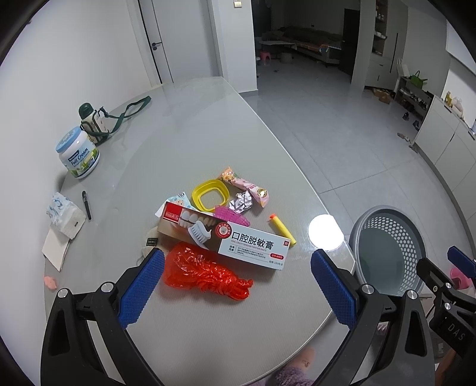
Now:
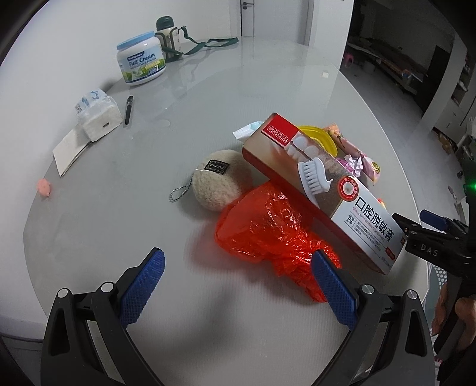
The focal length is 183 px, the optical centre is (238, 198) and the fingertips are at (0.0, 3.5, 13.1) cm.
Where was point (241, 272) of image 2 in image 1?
[189, 296]
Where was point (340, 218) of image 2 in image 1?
[224, 250]
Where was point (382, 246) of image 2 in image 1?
[265, 254]
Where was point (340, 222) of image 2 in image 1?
[225, 252]
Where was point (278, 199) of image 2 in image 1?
[184, 252]
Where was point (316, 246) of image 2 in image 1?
[215, 270]
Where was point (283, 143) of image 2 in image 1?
[176, 220]
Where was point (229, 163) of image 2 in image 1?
[157, 237]
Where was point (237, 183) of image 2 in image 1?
[165, 247]
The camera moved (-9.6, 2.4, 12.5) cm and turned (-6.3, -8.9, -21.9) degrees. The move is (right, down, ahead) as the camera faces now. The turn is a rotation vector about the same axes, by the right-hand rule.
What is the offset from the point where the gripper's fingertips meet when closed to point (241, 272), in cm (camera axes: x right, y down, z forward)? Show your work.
Match in image 1: (189, 296)
Lens distortion: too large to triangulate
Depth ≈ 18.0 cm
Right of the camera ≈ 0.3 cm
Down from the camera ≈ 7.7 cm
Offset = (right, down, depth) − fingertips = (0.3, 7.7, 18.0) − (0.0, 3.5, 13.1) = (0.3, 4.2, 4.9) cm
If I closed now, would that point be between the fingertips? no
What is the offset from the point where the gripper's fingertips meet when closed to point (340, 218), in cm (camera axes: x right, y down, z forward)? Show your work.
Match in image 1: (224, 250)
Lens distortion: too large to triangulate
Depth ≈ 14.8 cm
Right of the camera ≈ 9.3 cm
Down from the camera ≈ 1.9 cm
Offset = (right, down, depth) − fingertips = (9.3, 1.9, 14.8) − (0.0, 3.5, 13.1) = (9.3, -1.6, 1.7) cm
If I closed now, would that point be between the fingertips? no
